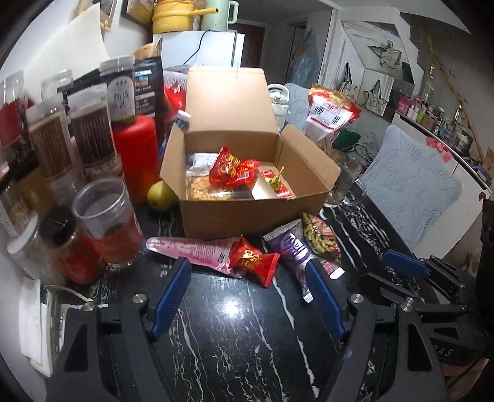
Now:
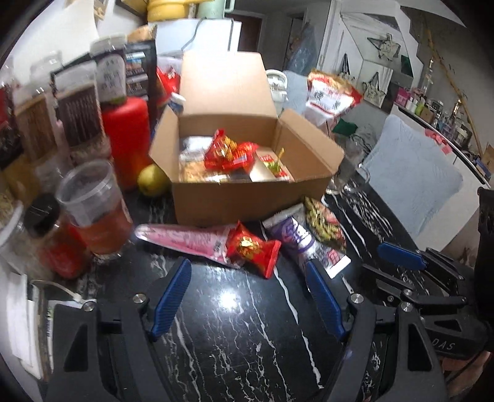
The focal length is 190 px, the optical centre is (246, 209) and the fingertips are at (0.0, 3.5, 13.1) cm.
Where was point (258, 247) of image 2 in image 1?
[259, 259]
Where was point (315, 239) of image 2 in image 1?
[311, 252]
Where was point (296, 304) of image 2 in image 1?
[293, 311]
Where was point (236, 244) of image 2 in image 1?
[238, 256]
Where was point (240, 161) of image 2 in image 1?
[243, 178]
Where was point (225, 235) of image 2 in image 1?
[229, 247]
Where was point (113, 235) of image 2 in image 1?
[125, 246]
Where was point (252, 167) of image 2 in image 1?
[254, 183]
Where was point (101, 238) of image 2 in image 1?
[114, 248]
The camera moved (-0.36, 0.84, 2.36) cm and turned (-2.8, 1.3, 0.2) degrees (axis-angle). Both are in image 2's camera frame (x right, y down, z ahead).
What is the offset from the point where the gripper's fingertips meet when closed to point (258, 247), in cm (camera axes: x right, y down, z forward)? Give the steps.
Match in image 1: (259, 259)
Lens distortion: small
Without the rotation = (259, 259) rotated by (2.8, -1.3, -0.2) degrees = (255, 249)
Disparity in x = 255 − 258 = -3 px, too small to triangulate
Estimated depth ≈ 22.6 cm
Right of the camera = (x − centre x) × depth ÷ focal length = (258 − 246) × 22.6 ÷ 190 = 1.4 cm
Down from the camera = (y − centre y) × depth ÷ focal length = (247 − 209) × 22.6 ÷ 190 = 4.5 cm
From the fingertips = (right, down, depth) − fingertips = (1.4, 4.5, 22.6) − (0.0, 3.5, 13.1) = (1.4, 1.0, 9.5) cm
Is that point where the fingertips would close? no
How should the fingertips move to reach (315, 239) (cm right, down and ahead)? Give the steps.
Match in image 1: (311, 252)
Lens distortion: small
Without the rotation = (311, 252) rotated by (2.8, -1.3, -0.2) degrees = (306, 242)
Disparity in x = 306 − 315 = -9 px, too small to triangulate
Estimated depth ≈ 23.1 cm
Right of the camera ≈ 9.0 cm
Down from the camera ≈ 3.9 cm
From the fingertips = (right, down, depth) − fingertips = (9.0, 3.9, 23.1) − (0.0, 3.5, 13.1) = (9.0, 0.4, 10.0) cm
Is that point where the fingertips would close? no
